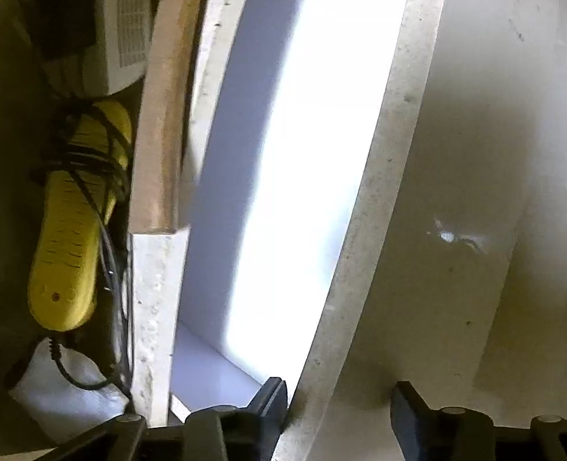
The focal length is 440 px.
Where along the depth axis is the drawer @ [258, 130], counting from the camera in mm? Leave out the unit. 307
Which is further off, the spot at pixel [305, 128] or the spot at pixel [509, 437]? spot at pixel [305, 128]
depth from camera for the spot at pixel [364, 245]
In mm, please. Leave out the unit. 120
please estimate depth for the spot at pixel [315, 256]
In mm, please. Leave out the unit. 264
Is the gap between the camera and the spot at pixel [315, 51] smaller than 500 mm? yes
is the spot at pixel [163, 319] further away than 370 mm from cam no
